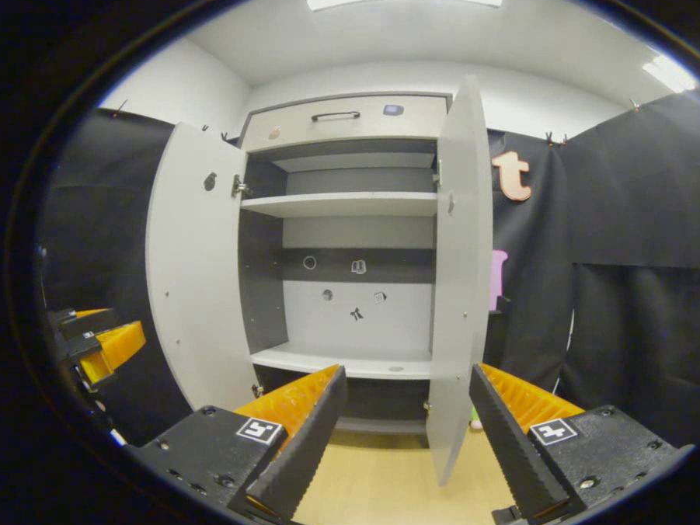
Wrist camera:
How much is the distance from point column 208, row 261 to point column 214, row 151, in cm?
Approx. 29.1 centimetres.
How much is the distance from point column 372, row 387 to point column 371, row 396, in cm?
Approx. 4.5 centimetres.
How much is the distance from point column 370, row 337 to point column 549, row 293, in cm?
Approx. 83.4 centimetres.
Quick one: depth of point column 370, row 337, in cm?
Approx. 89.9 centimetres.
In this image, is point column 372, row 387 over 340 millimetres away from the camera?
Yes.
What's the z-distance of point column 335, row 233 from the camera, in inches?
Approx. 35.5 inches.
